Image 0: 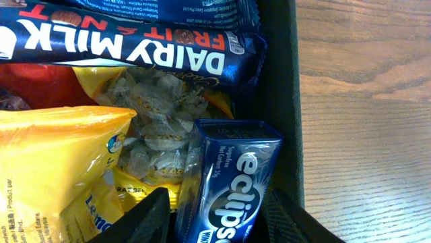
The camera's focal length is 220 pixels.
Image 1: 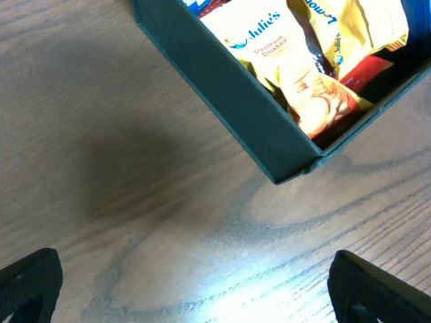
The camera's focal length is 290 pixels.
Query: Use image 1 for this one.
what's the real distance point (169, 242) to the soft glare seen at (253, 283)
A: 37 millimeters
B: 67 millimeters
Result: B: 67 millimeters
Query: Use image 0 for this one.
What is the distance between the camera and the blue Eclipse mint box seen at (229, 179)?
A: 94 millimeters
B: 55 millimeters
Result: A: 94 millimeters
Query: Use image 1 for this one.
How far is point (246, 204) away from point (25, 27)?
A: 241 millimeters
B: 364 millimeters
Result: A: 241 millimeters
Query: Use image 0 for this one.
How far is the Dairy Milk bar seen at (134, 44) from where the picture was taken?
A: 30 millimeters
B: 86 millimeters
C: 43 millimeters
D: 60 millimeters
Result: B: 86 millimeters
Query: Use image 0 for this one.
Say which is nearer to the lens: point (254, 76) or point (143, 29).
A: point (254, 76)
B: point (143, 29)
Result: B: point (143, 29)
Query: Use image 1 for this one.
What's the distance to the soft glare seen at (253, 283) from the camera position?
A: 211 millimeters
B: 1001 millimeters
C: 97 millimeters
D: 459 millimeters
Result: A: 211 millimeters
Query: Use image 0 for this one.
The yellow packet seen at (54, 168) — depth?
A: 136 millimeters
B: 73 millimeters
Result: B: 73 millimeters
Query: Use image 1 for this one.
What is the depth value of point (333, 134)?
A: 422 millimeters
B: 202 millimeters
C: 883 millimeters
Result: B: 202 millimeters
